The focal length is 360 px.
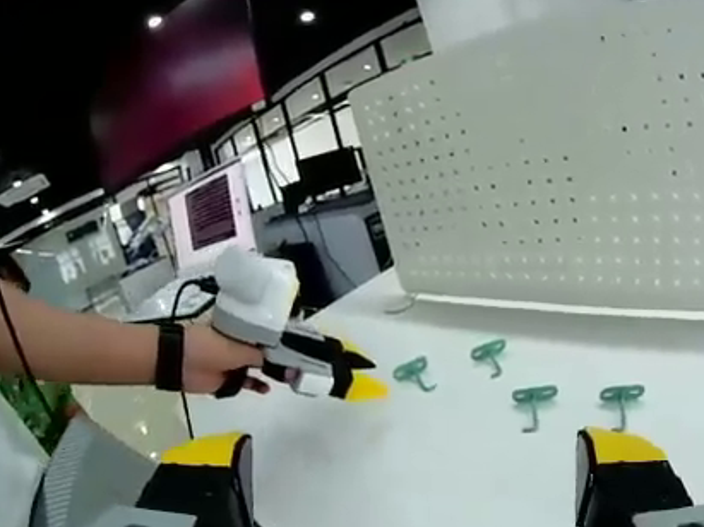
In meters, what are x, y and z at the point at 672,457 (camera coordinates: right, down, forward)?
(0.235, 0.153, 0.163)

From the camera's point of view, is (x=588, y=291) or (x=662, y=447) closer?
(x=662, y=447)

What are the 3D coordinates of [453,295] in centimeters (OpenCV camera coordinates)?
(16.1, 5.1, 56.2)

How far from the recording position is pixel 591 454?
0.253 feet

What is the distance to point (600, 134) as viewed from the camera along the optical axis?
0.31 meters

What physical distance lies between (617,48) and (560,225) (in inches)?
8.91

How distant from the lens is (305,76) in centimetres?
475.9

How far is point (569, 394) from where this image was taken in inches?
11.28

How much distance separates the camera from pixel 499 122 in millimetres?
392

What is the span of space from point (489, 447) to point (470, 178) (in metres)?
0.34

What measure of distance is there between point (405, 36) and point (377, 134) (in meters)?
3.75

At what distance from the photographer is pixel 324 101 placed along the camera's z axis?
4702 mm

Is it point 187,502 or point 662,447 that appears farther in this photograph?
point 662,447

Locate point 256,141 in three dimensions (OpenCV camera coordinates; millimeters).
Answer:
(-1741, -2126, 5986)

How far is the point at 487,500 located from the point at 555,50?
0.45m

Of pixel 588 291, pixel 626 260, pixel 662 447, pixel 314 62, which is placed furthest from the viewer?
pixel 314 62

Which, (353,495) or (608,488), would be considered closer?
(608,488)

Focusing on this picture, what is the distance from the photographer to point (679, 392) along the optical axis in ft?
0.70

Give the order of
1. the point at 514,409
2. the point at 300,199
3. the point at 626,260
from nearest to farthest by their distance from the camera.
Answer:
1. the point at 514,409
2. the point at 626,260
3. the point at 300,199

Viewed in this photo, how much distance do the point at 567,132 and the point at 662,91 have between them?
125 millimetres

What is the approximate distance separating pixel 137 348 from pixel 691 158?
0.56 meters

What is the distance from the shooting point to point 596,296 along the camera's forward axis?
14.97 inches

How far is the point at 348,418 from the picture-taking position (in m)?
0.38
